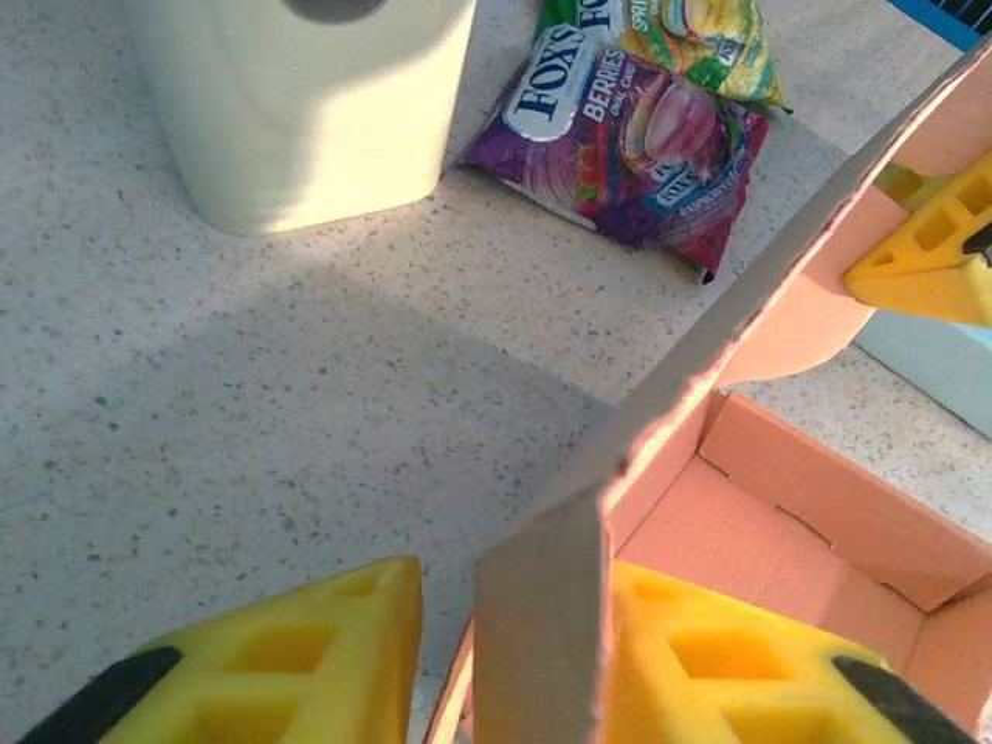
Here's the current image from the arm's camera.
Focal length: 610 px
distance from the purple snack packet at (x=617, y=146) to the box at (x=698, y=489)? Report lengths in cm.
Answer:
about 17.5 cm
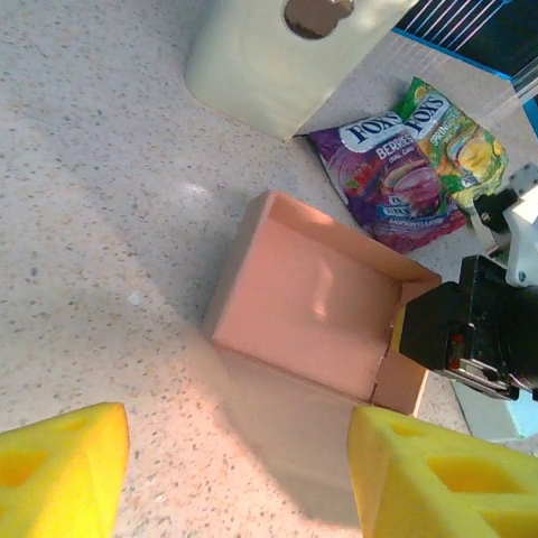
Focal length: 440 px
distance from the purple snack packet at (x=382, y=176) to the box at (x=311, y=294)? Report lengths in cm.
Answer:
about 17.1 cm
